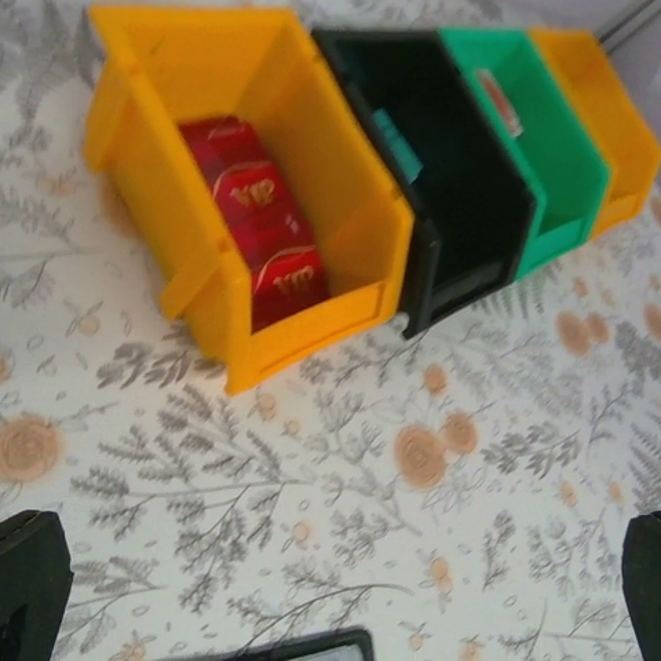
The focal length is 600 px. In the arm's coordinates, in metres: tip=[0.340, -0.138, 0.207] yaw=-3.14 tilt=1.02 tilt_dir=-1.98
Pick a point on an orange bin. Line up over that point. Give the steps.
Orange bin: at (201, 62)
Spot straight below the gripper: (91, 593)
Gap right in the picture ≈ 0.000 m
Gap up in the picture ≈ 0.258 m
Picture right, in the arm's axes = (cos(yaw), sin(yaw)) = (cos(-3.14), sin(-3.14)) = (-1.000, -0.002)
Picture up, in the arm's axes = (-sin(yaw), cos(yaw)) = (0.002, -1.000)
Move = gap right · picture right + gap up · picture up = 0.000 · (-1.000, -0.002) + 0.258 · (0.002, -1.000) = (0.001, -0.258) m
Target = tip + move = (0.340, -0.138) + (0.001, -0.258) = (0.341, -0.396) m
Length of the move = √(0.001² + (-0.258)²) = 0.258 m
Lined up to begin with (within 0.02 m)? 0.258 ≥ 0.02, so no
